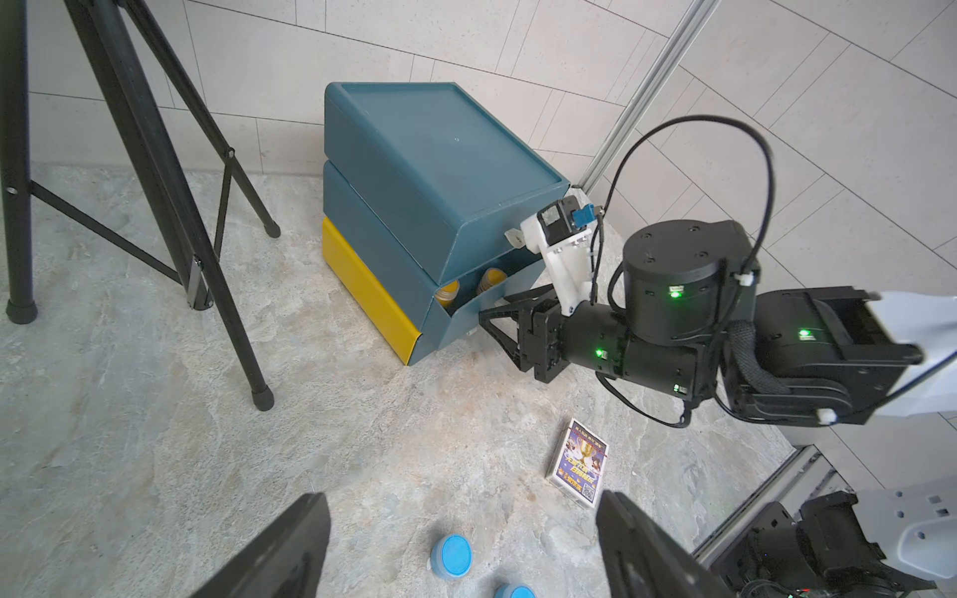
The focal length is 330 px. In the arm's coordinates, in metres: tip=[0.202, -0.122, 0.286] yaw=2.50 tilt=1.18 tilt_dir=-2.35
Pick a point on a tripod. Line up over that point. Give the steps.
Tripod: pixel (97, 21)
Where the gripper would land: (360, 574)
Error right in the picture ~ -0.201 m
Error up in the picture ~ 0.198 m
Picture right, in the arm's axes = (cos(yaw), sin(yaw)) = (cos(2.50), sin(2.50)) = (-0.801, 0.598)
Picture up, in the arm's axes = (-sin(yaw), cos(yaw)) = (-0.598, -0.801)
Move = error right * picture right + error up * picture up = -0.201 * (-0.801, 0.598) + 0.198 * (-0.598, -0.801) = (0.043, -0.279) m
Goal = tip + move = (0.202, -0.122) + (0.043, -0.279) = (0.245, -0.401) m
Length of the move = sqrt(0.043**2 + (-0.279)**2) = 0.282 m
Lined up before moving (within 0.02 m)? 0.282 >= 0.02, so no
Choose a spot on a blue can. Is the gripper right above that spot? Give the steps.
Blue can: pixel (450, 551)
Where the gripper would land: (360, 574)
Error right in the picture ~ 0.075 m
Error up in the picture ~ 0.017 m
Picture right, in the arm's axes = (cos(yaw), sin(yaw)) = (cos(2.50), sin(2.50)) = (-0.801, 0.598)
Picture up, in the arm's axes = (-sin(yaw), cos(yaw)) = (-0.598, -0.801)
Move = error right * picture right + error up * picture up = 0.075 * (-0.801, 0.598) + 0.017 * (-0.598, -0.801) = (-0.070, 0.031) m
Goal = tip + move = (0.202, -0.122) + (-0.070, 0.031) = (0.132, -0.091) m
Length of the move = sqrt((-0.070)**2 + 0.031**2) = 0.077 m
Lined up (within 0.02 m)? 0.077 >= 0.02, so no
